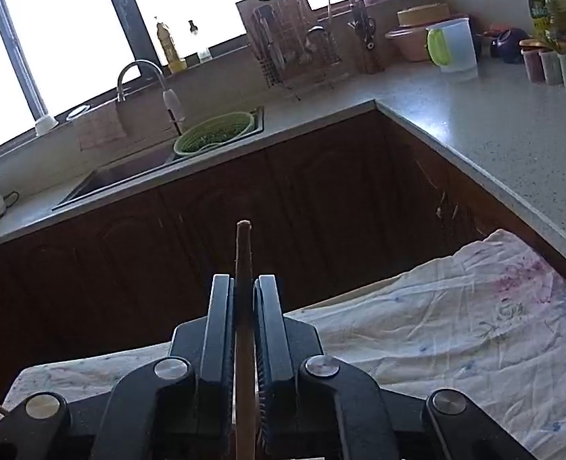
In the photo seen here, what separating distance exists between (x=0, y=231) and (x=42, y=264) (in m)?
0.242

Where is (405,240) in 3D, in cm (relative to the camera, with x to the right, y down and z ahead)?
(40.9, 4.1, 135.6)

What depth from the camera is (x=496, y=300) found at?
0.423 metres

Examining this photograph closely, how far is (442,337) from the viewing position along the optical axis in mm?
411

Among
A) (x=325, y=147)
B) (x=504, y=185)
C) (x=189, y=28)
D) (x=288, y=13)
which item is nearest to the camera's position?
(x=504, y=185)

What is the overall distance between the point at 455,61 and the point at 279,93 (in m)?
0.772

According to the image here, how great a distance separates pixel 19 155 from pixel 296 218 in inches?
56.23

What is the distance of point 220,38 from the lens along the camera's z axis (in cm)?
169.2

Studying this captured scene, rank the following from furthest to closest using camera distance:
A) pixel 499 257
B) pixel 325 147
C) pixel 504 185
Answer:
1. pixel 325 147
2. pixel 504 185
3. pixel 499 257

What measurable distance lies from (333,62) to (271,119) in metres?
0.355

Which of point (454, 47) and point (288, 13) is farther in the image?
point (288, 13)

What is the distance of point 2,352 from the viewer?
116.9cm

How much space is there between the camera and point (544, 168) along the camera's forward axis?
1.664 ft

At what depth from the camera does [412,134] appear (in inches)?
35.85

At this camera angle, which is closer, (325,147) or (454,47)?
(454,47)

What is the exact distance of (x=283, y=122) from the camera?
1.264 metres

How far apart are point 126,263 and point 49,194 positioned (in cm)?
58.5

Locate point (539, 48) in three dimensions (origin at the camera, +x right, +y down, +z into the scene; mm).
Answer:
(592, -380, 743)

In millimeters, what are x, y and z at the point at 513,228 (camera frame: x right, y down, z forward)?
(330, 7, 532)

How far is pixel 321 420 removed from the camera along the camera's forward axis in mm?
73

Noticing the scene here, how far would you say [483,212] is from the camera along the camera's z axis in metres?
0.646

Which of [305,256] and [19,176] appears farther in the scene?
[19,176]

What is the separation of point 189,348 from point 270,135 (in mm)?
1141
